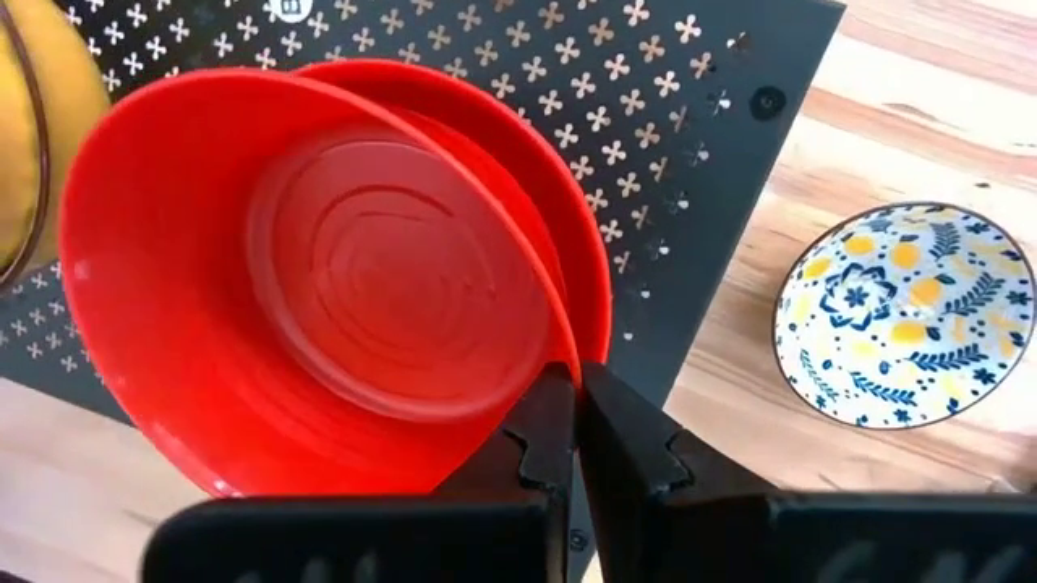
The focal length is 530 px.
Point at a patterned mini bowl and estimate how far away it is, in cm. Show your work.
Pixel: (904, 306)
Edges: (904, 204), (904, 426)
Span in the image = 426 - 204 = 222 px
True span ≈ 11.7 cm
Depth = focal length · true span / span in the image = 530 · 11.7 / 222 = 27.9 cm
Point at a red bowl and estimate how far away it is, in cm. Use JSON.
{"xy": [412, 88], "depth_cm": 12.7}
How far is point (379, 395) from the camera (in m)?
0.157
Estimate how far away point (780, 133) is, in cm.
15.9
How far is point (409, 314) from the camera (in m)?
0.149
